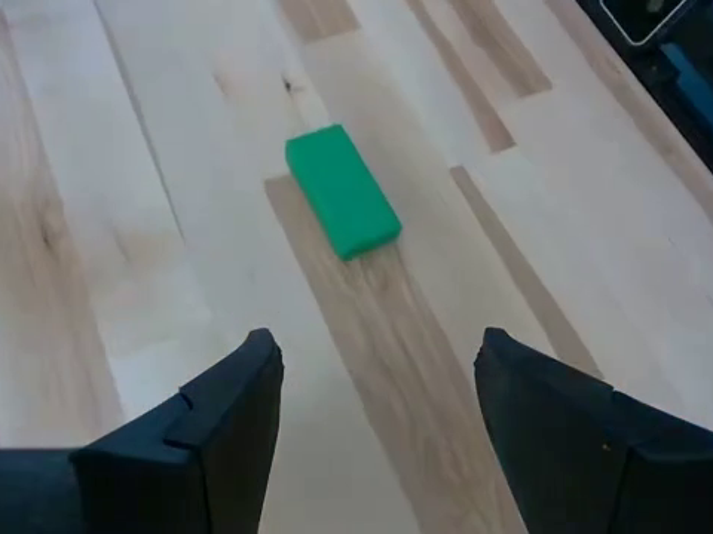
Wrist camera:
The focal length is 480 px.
Next: pixel (317, 43) or pixel (357, 343), which is closer to the camera?
[1] pixel (317, 43) [2] pixel (357, 343)
=> 2
Determine whether pixel (660, 287) or pixel (72, 419) is closer to the camera.
[1] pixel (72, 419) [2] pixel (660, 287)
=> 1
distance from camera to the flat green block seen at (343, 189)?
[1] 216 mm [2] 147 mm [3] 318 mm [4] 468 mm
=> 1
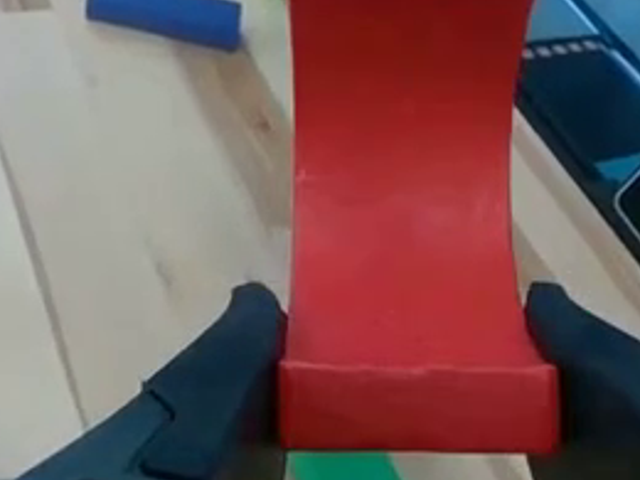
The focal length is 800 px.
Next: the red arch block seen at (409, 171) or pixel (631, 52), which is closer to the camera?
[1] the red arch block seen at (409, 171) [2] pixel (631, 52)
=> 1
Determine whether pixel (190, 281) or pixel (577, 6) is closer to the camera.
[1] pixel (577, 6) [2] pixel (190, 281)
=> 2
distance from camera to pixel (488, 301)?
[1] 95 mm [2] 63 mm
=> 1
